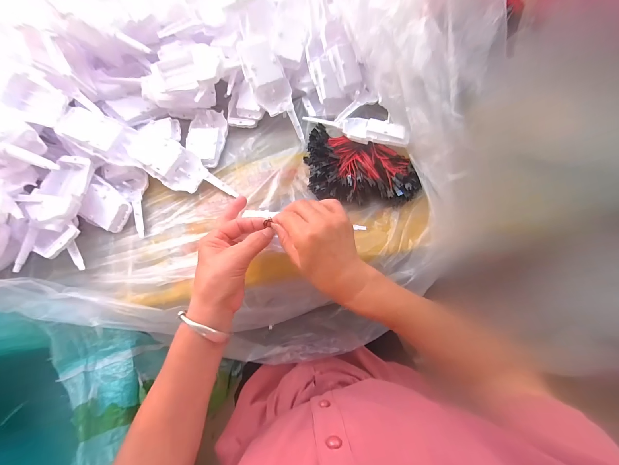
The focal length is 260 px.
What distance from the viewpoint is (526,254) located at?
1.111 m

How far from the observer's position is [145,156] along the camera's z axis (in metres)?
0.389

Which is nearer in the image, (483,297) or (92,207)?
(92,207)

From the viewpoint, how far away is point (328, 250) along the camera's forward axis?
25.7cm

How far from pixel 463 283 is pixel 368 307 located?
148.8cm

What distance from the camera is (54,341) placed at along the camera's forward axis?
0.322m

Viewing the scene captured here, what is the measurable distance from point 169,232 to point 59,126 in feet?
0.656

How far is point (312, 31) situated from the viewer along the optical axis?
404 mm

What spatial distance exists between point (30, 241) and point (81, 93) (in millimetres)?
225

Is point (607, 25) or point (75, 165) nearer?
point (75, 165)

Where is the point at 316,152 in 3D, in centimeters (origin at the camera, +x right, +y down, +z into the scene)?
(1.1, -12.0, 39.6)

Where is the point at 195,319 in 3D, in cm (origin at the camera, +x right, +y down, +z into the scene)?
(-11.1, 8.4, 25.7)

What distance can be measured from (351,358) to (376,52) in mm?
461

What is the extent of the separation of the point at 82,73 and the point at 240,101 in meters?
0.232

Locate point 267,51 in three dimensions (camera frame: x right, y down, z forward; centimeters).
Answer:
(-6.3, -27.3, 39.8)

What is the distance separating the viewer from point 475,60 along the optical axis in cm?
32.1

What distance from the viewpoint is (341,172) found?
0.401 meters

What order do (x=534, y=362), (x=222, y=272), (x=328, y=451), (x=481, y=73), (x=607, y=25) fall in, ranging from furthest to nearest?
1. (x=534, y=362)
2. (x=607, y=25)
3. (x=481, y=73)
4. (x=222, y=272)
5. (x=328, y=451)

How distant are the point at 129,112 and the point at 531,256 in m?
1.391

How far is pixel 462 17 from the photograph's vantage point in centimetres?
31.8

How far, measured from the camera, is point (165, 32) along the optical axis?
16.18 inches

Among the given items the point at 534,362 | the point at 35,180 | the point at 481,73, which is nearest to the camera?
the point at 481,73

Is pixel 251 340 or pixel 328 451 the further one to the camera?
pixel 251 340
